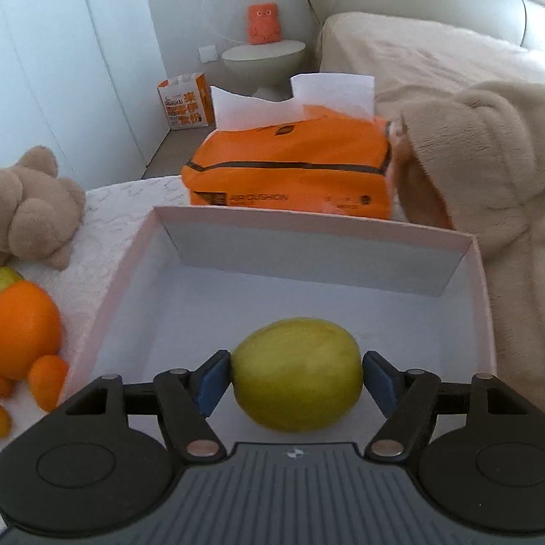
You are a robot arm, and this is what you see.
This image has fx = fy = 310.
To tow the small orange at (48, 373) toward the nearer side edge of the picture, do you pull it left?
yes
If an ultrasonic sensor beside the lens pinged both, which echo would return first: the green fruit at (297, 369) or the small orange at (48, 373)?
the green fruit
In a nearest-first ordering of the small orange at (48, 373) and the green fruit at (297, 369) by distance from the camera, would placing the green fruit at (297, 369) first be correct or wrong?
correct
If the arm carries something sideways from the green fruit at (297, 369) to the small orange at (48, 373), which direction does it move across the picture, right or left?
left
